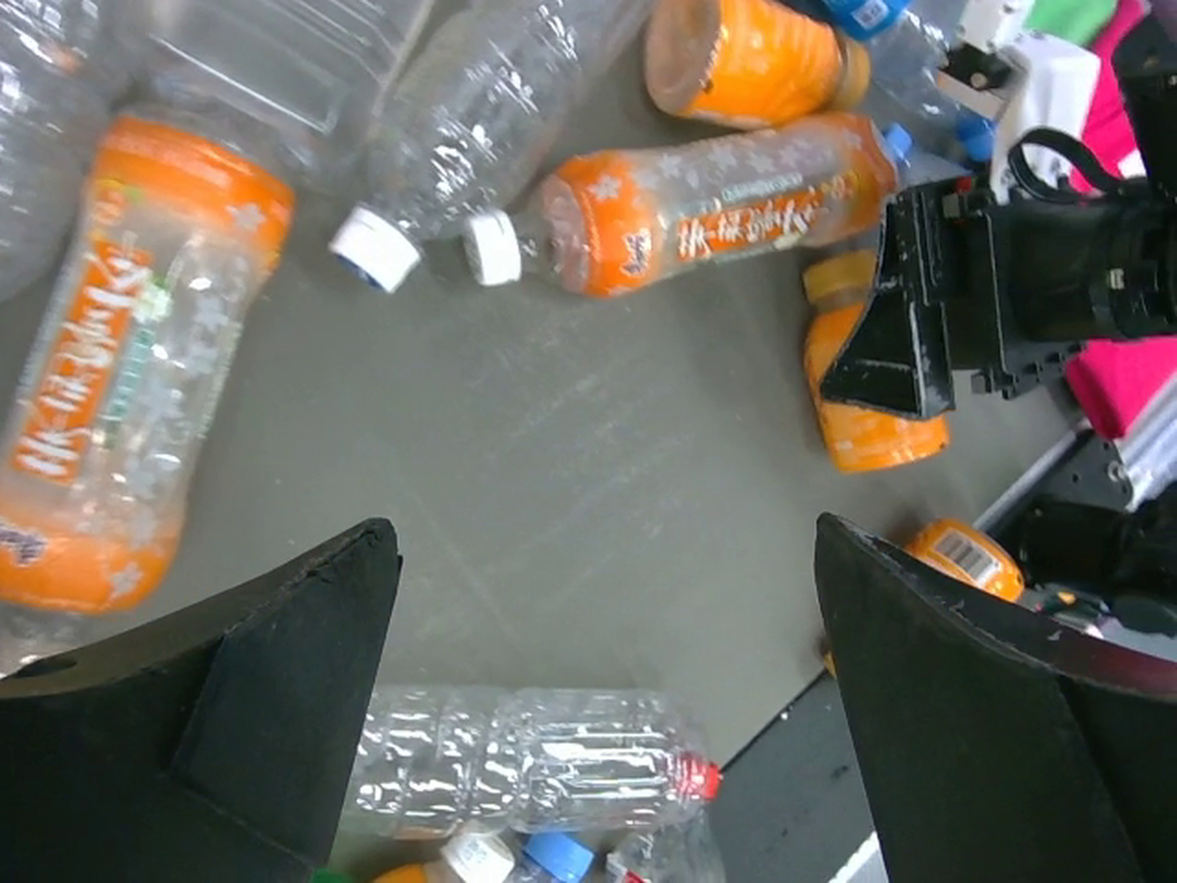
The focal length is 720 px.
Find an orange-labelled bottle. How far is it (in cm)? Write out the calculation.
Position in the image: (618, 221)
Endpoints: (668, 149), (694, 267)
Size in the image = sqrt((694 - 668)^2 + (267 - 149)^2) = 121 px
Actual size ≈ 5.4 cm
Distance from the camera = focal length * actual size / size in the image = 720 * 5.4 / 121 = 32.1 cm
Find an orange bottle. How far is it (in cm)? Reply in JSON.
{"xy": [732, 63], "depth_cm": 32.7}
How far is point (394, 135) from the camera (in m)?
0.283
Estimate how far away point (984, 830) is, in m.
0.080
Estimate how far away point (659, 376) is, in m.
0.386
